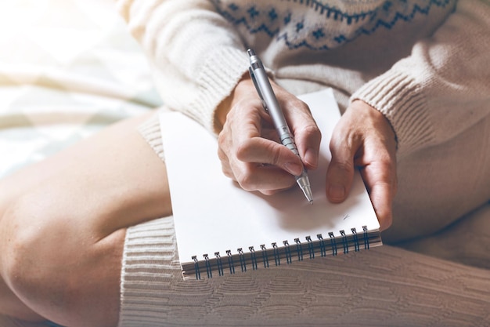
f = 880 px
Can you tell how far the pen near 276,116 is from the camera? Answer in centimeters. Use a full sentence.
=> The distance between the lens and the pen near 276,116 is 68.0cm.
Could you tell me how far apart the metal spiral binding near 282,252 and point 24,34 really are? Answer in centimeters. Use a full sentence.
=> Taking depth into account, the metal spiral binding near 282,252 and point 24,34 are 49.3cm apart.
Tell which is farther away: point 139,82 or the metal spiral binding near 282,252. Use a full sentence.
=> Of the pair point 139,82 and the metal spiral binding near 282,252, the one farther out is point 139,82.
Report the point-to-point distance between the spiral notebook near 255,216 and the pen near 276,116. Answer in centimeters. Use a full sentence.
=> Measured in 3D, the distance from the spiral notebook near 255,216 to the pen near 276,116 is 7.9cm.
